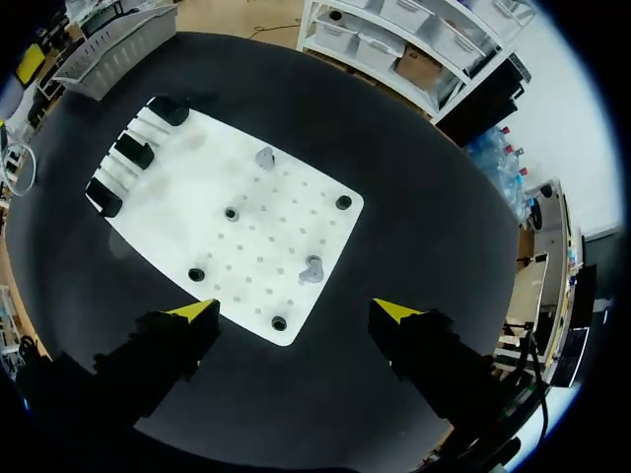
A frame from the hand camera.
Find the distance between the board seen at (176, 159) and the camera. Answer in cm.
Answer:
Its depth is about 17.5cm.
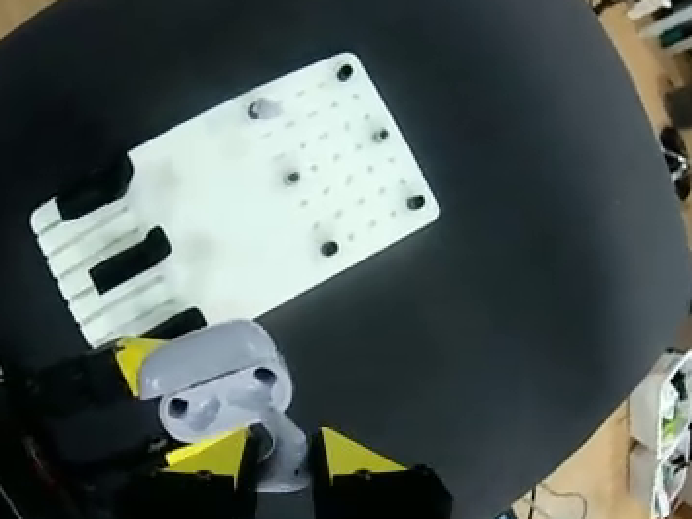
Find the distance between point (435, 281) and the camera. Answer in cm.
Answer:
Its depth is about 34.3cm.
